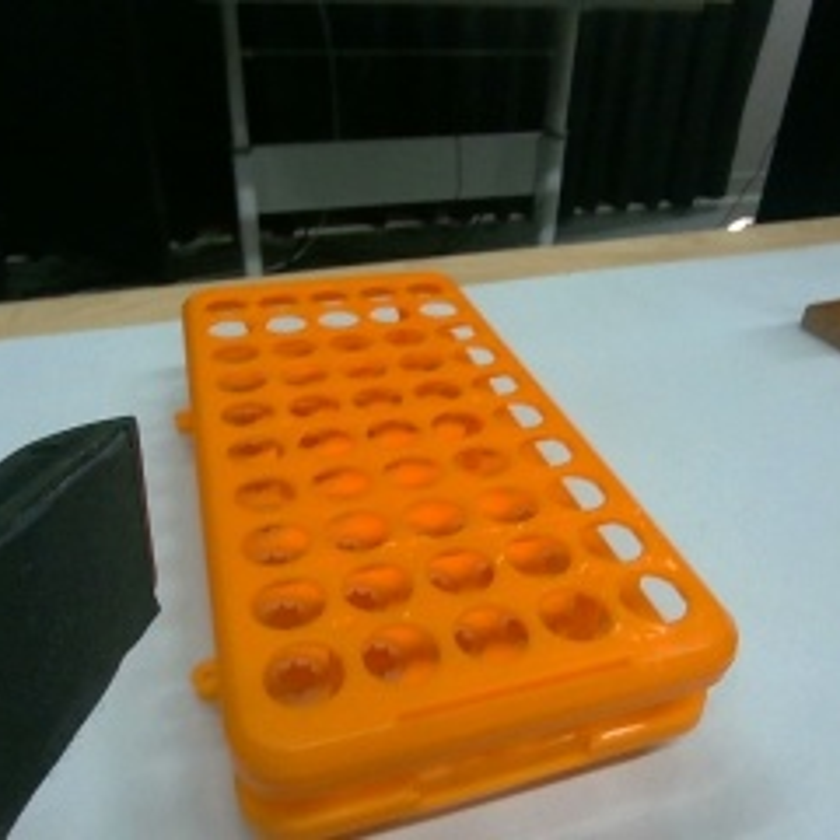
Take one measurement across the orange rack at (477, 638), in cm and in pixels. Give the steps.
Real span ≈ 12.6 cm
Edge pixels: (207, 565), (661, 534)
Span in pixels = √((661 − 207)² + (565 − 534)²) = 455 px
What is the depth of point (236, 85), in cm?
154.3
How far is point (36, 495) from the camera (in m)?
0.071
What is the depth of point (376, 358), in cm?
29.9
